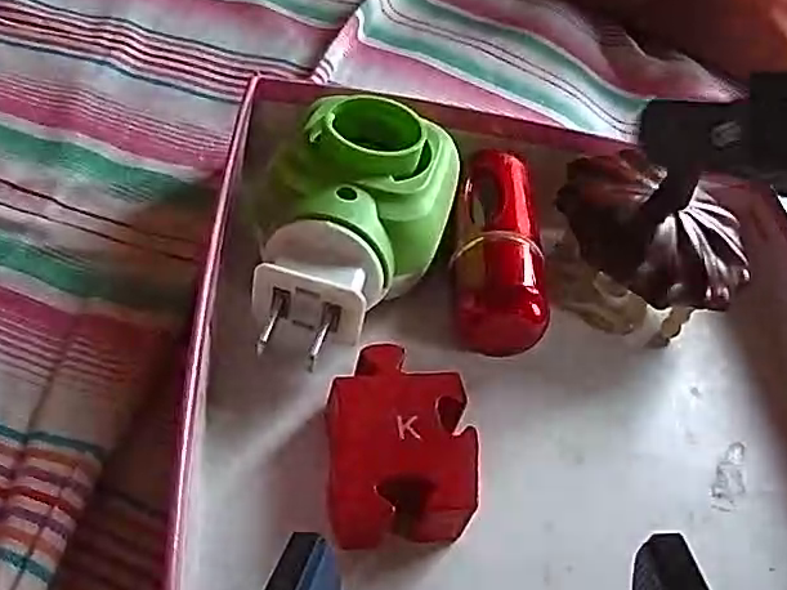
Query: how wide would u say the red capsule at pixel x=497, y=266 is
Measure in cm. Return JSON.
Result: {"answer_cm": 2.4}
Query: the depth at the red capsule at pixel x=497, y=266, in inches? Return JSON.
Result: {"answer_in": 8.1}
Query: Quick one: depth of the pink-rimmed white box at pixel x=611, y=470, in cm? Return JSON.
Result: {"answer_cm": 20.2}
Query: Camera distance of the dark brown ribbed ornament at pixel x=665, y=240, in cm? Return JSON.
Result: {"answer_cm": 21.9}
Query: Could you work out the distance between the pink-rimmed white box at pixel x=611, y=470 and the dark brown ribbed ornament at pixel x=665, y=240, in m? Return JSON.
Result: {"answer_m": 0.067}
